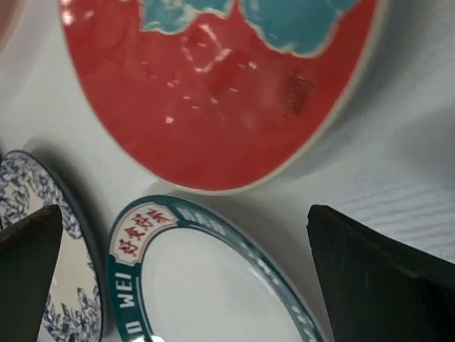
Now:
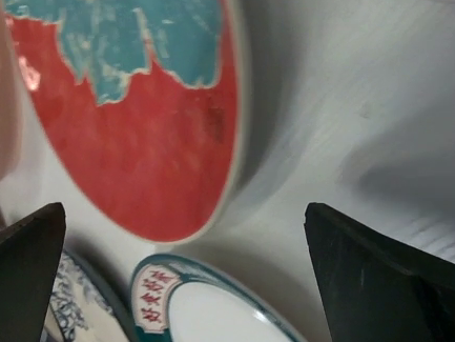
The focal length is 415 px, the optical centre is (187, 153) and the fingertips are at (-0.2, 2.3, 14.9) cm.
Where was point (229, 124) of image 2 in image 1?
[317, 101]
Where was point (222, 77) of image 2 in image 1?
[325, 52]
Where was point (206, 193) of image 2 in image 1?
[256, 156]
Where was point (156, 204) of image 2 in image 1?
[183, 148]
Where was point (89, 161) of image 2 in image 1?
[110, 82]
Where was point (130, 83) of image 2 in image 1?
[195, 21]
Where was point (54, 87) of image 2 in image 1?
out of view
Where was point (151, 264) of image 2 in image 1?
[154, 203]
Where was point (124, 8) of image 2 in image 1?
out of view
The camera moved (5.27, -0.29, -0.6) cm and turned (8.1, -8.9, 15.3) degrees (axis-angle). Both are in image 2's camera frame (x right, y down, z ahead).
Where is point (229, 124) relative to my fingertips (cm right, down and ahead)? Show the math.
In image 1: (317, 101)
Lens distortion: small
With the camera's turn undone = (317, 101) rotated by (-8.1, 8.9, -15.3) degrees = (377, 115)
Parallax in x = 377 − 229 = 148 px
Pixels from centre = 377 − 187 = 190 px
Depth = (focal length × move right − pixels from centre × move ahead) ÷ parallax = (415 × 5.27 − 190 × (-0.6)) ÷ 148 = (2187.05 − (-114)) ÷ 148 = 2301.05 ÷ 148 = 15.5 cm
Right of the camera = (x − centre x) × depth ÷ focal length = (229 − 187) × 15.5 ÷ 415 = 1.6 cm
Down from the camera = (y − centre y) × depth ÷ focal length = (124 − 153) × 15.5 ÷ 415 = -1.1 cm
Offset = (right, down, depth) − fingertips = (1.6, -1.1, 15.5) − (-0.2, 2.3, 14.9) = (1.8, -3.4, 0.6) cm
Would closing now pinch that exact spot? no
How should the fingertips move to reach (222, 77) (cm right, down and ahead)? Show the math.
In image 1: (325, 52)
Lens distortion: small
With the camera's turn undone = (325, 52) rotated by (-8.1, 8.9, -15.3) degrees = (369, 66)
Parallax in x = 369 − 222 = 147 px
Pixels from centre = 369 − 187 = 182 px
Depth = (focal length × move right − pixels from centre × move ahead) ÷ parallax = (415 × 5.27 − 182 × (-0.6)) ÷ 147 = (2187.05 − (-109.2)) ÷ 147 = 2296.25 ÷ 147 = 15.6 cm
Right of the camera = (x − centre x) × depth ÷ focal length = (222 − 187) × 15.6 ÷ 415 = 1.3 cm
Down from the camera = (y − centre y) × depth ÷ focal length = (77 − 153) × 15.6 ÷ 415 = -2.9 cm
Offset = (right, down, depth) − fingertips = (1.3, -2.9, 15.6) − (-0.2, 2.3, 14.9) = (1.5, -5.2, 0.7) cm
Would closing now pinch that exact spot? no
